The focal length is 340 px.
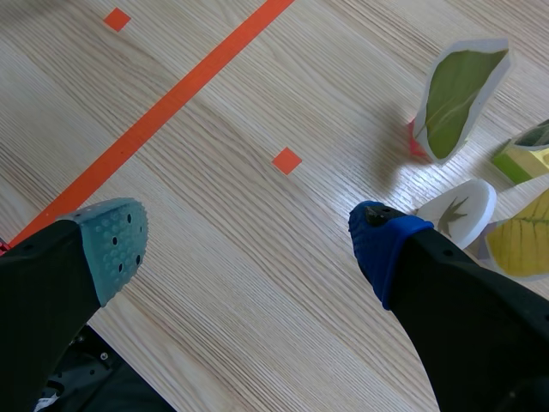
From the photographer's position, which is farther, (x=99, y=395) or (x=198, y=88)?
(x=198, y=88)

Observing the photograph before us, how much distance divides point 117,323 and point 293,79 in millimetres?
269

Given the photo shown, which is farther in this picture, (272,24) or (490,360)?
(272,24)

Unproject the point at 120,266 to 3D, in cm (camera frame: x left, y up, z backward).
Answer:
(5.2, -2.0, -10.9)

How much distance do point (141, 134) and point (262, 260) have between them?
0.158m

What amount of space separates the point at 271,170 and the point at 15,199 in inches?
8.74

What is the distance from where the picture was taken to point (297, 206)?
0.989 ft

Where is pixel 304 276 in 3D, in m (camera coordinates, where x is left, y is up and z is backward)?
(-0.022, -0.062, -0.289)

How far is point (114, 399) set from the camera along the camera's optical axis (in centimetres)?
26.7

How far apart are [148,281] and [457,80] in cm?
28.3

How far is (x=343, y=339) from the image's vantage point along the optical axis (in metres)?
0.280

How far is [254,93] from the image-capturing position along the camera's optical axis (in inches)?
12.68

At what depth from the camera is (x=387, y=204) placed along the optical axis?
1.013ft

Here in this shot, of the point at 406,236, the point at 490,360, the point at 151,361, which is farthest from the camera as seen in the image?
the point at 151,361

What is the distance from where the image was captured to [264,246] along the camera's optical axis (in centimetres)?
29.2

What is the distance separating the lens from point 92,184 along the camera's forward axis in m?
0.292

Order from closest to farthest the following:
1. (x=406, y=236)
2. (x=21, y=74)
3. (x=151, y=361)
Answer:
1. (x=406, y=236)
2. (x=151, y=361)
3. (x=21, y=74)

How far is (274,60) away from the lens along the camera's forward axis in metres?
0.331

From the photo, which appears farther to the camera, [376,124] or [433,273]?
[376,124]

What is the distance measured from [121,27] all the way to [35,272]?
0.332m

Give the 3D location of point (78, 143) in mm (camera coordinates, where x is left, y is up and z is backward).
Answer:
(181, 54, -299)

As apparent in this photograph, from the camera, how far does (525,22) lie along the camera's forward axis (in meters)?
0.363

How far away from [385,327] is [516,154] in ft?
0.629
